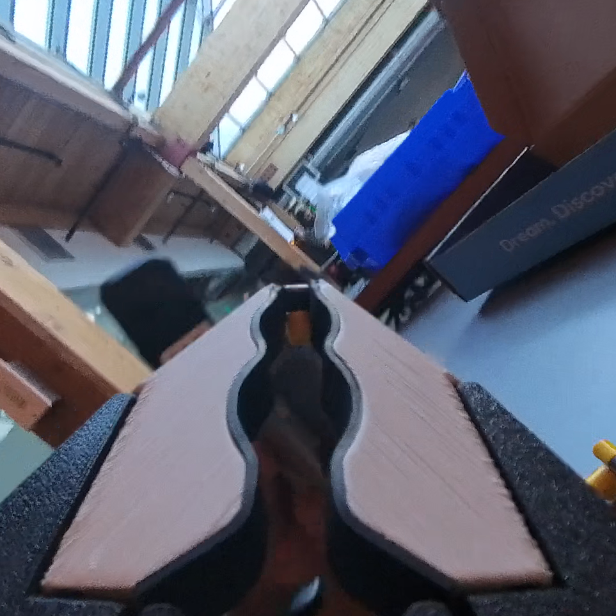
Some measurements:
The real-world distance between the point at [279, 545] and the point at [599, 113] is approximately 53.4 centimetres.
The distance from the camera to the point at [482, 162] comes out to 74.5 centimetres.
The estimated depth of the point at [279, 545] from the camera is 24.6 centimetres.
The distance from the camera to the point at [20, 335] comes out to 90.9 centimetres.
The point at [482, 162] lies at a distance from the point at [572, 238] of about 38.7 centimetres.
